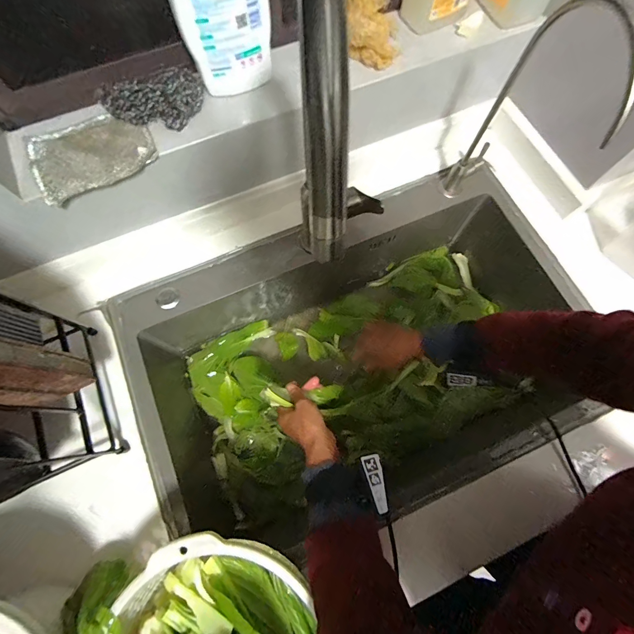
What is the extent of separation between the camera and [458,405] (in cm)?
59.6

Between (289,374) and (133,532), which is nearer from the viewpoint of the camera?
(133,532)

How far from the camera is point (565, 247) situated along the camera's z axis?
1.837 ft

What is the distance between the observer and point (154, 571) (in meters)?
0.33

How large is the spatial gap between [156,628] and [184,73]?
0.61m

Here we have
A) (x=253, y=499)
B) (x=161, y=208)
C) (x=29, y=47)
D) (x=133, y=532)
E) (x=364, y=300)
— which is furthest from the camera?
(x=364, y=300)

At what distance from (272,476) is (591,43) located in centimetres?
77.9

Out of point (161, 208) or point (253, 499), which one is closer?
point (161, 208)

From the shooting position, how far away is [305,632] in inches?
14.00

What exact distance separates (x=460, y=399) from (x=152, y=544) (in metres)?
0.52

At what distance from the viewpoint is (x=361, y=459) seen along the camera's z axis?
398 mm

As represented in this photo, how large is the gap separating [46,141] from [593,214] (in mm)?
793

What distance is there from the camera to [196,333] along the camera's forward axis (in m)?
0.60

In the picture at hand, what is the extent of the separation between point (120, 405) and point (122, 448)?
0.08 meters

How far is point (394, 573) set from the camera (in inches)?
13.45

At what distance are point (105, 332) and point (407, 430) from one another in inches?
20.15

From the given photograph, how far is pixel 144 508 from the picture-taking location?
44.6cm

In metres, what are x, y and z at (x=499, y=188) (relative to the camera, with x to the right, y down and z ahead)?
(0.310, -0.217, 0.565)

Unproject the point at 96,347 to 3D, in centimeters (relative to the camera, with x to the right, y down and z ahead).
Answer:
(-32.2, 4.5, 48.6)

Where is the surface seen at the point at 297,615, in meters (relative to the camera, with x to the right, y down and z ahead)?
(-0.021, 0.323, 0.361)

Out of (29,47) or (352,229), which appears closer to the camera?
(29,47)

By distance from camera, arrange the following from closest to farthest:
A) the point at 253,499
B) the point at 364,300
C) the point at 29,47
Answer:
1. the point at 29,47
2. the point at 253,499
3. the point at 364,300

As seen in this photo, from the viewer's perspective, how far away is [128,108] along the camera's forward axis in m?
0.39
